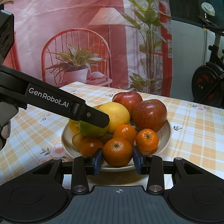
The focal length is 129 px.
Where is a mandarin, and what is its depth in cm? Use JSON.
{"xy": [118, 152], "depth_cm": 13.1}
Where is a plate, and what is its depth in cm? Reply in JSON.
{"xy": [168, 127], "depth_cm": 21.1}
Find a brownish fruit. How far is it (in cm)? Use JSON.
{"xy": [77, 140], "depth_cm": 19.9}
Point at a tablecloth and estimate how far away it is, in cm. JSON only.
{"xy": [210, 137], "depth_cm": 20.8}
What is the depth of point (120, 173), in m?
0.172
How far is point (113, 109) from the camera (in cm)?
21.9
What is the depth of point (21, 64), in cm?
51.6
